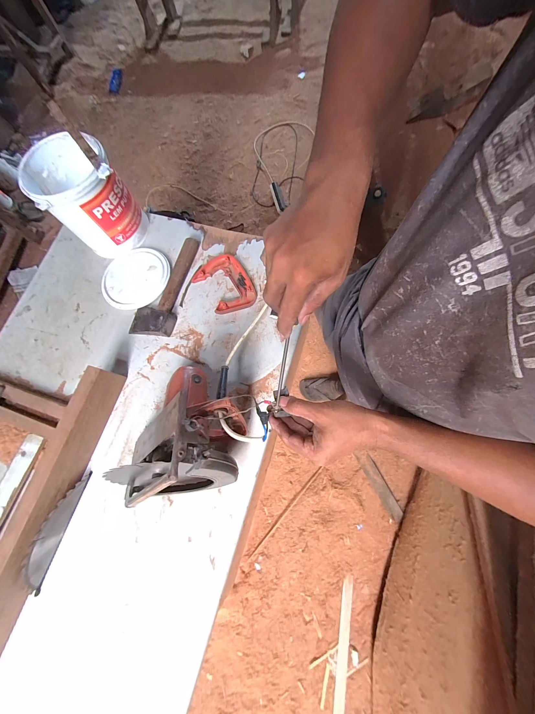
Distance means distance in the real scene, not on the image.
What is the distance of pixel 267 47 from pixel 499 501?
266.6 centimetres

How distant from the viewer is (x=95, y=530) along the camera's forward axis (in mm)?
494

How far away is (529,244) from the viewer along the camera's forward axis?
17.1 centimetres

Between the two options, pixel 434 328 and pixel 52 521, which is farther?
pixel 52 521

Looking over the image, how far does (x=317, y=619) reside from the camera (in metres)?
1.039

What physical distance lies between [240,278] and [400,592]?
1.221 m

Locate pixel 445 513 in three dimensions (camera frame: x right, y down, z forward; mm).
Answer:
(606, 530, 856)

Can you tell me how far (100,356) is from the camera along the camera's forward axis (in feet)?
1.976

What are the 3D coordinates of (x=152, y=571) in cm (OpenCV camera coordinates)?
(-21.7, 40.5, 47.6)

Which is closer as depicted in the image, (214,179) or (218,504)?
(218,504)

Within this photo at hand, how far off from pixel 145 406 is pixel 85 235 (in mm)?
439

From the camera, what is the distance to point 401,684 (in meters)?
0.798

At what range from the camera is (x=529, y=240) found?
170 millimetres

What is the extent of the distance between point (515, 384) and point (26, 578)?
756 mm

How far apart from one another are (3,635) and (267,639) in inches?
39.80

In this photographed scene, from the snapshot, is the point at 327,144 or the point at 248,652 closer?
the point at 327,144

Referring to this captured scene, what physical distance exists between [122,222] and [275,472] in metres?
1.115

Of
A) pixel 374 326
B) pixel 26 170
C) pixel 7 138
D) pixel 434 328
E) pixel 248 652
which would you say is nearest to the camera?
pixel 434 328

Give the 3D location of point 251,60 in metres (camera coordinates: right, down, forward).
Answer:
(-0.109, -2.053, 1.746)

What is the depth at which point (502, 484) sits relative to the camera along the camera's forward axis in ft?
0.911

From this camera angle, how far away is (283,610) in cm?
105.5

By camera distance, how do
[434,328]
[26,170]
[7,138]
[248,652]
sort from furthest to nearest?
1. [7,138]
2. [248,652]
3. [26,170]
4. [434,328]

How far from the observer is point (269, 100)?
1726 mm
